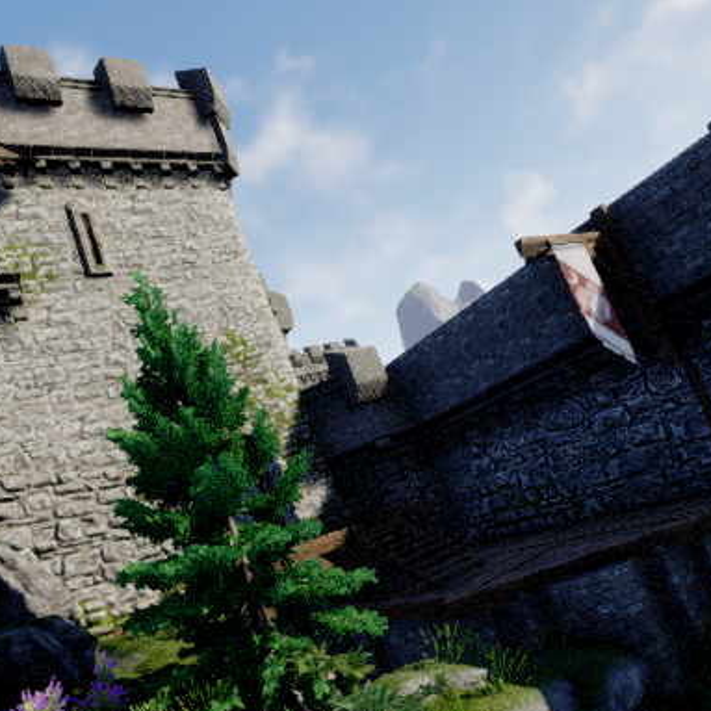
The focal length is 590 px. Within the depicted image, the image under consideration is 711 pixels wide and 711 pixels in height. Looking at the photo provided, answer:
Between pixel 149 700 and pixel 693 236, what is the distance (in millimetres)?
13586

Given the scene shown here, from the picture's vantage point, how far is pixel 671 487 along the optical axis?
1445cm

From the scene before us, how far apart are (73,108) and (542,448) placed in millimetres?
18576

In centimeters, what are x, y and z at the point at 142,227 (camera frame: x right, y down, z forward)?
(-715, -416, 2022)

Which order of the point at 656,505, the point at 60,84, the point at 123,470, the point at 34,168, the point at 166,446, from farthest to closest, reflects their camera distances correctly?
1. the point at 60,84
2. the point at 34,168
3. the point at 123,470
4. the point at 656,505
5. the point at 166,446

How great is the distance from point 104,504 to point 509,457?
12.0 meters

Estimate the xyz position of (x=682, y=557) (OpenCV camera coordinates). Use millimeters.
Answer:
(6453, 4049, 11521)

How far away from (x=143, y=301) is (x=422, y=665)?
26.1 feet

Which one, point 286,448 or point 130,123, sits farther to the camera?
point 130,123

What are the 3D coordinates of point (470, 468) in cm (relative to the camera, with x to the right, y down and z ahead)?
(386, 391, 1981)

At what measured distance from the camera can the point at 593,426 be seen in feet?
52.3

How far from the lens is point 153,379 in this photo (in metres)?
10.3

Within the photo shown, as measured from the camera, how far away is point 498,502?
19.0m

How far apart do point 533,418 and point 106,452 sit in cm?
1240

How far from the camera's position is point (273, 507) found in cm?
1009

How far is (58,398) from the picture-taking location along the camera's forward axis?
653 inches

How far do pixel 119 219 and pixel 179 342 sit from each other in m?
11.6

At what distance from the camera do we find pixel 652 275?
13.8 m

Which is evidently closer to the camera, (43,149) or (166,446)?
(166,446)

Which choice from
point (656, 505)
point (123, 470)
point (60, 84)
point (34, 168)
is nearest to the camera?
point (656, 505)

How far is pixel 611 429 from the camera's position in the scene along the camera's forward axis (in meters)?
15.5

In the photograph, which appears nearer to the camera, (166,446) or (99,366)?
(166,446)

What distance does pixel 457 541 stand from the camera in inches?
806
